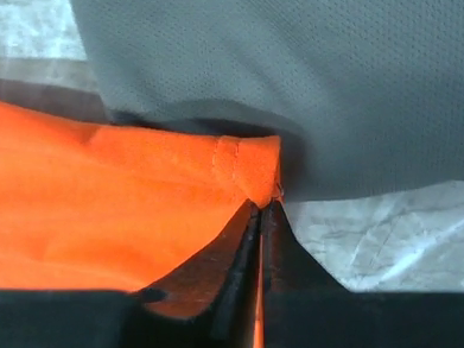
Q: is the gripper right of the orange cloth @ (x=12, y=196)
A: Yes.
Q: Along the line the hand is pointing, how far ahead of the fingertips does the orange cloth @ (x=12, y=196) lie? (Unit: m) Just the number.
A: 0.015
